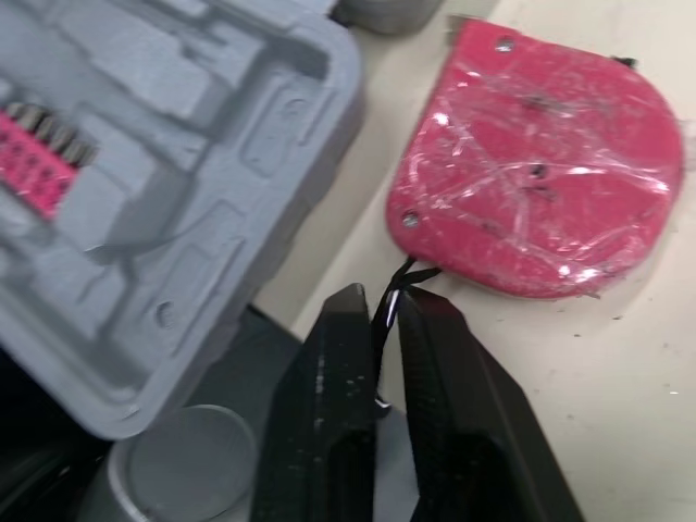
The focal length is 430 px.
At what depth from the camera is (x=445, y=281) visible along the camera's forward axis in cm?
10.4

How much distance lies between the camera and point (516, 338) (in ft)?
0.324

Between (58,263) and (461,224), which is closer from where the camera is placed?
(461,224)

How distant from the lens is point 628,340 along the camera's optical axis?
94 mm

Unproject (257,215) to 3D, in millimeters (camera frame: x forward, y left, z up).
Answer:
(99, 21, 12)

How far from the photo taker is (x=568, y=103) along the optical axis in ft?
0.300

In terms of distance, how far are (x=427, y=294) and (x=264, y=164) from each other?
57mm

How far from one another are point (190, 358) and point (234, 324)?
1.5cm

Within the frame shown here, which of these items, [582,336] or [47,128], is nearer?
[582,336]

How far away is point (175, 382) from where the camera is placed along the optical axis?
10.3 centimetres

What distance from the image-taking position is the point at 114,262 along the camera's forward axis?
0.122 meters

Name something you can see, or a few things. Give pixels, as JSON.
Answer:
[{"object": "black cord", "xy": [398, 286]}]

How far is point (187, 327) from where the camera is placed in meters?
0.102

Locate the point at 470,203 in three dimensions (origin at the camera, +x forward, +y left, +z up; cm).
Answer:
(9.6, -2.8, 1.4)

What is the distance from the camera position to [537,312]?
0.323 ft

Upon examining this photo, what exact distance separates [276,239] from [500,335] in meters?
0.058

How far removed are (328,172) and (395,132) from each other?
0.071 feet
